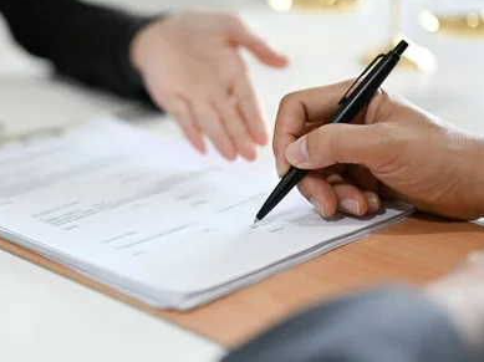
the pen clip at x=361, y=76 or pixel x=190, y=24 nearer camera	pen clip at x=361, y=76
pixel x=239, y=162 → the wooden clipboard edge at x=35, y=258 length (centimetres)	20
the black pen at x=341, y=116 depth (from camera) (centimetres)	81
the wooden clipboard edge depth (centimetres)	77
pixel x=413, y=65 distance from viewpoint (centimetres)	115
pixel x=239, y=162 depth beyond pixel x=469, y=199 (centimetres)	13
